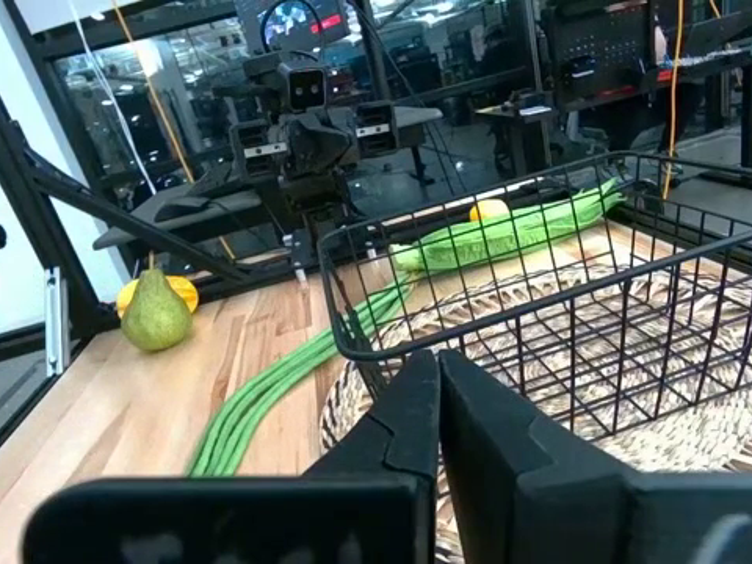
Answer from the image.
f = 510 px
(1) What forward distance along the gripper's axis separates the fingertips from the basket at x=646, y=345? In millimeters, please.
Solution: 248 millimeters
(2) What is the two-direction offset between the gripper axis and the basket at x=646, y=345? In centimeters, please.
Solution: 18.1 centimeters to the right / 12.6 centimeters down
